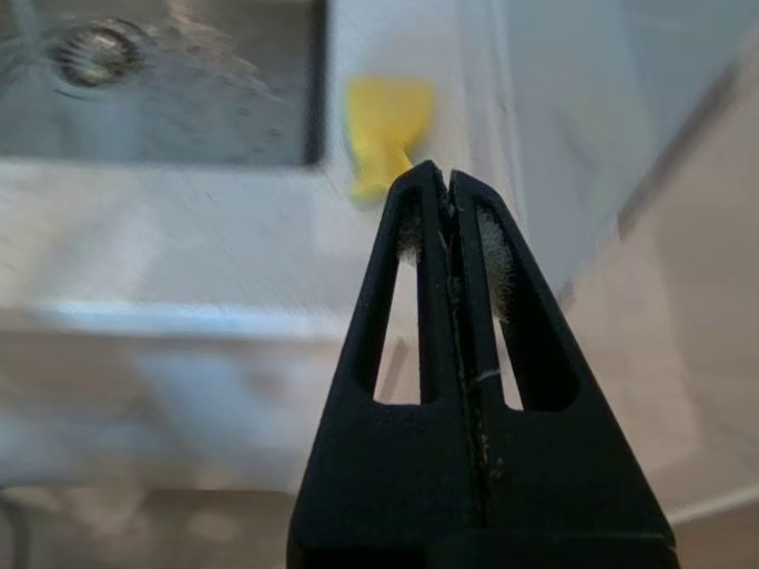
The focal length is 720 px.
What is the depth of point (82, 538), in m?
1.182
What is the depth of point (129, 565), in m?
1.168
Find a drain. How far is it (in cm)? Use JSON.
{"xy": [94, 54], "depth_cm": 79.4}
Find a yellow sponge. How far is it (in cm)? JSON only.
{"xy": [386, 101], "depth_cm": 50.6}
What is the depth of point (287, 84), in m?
0.798
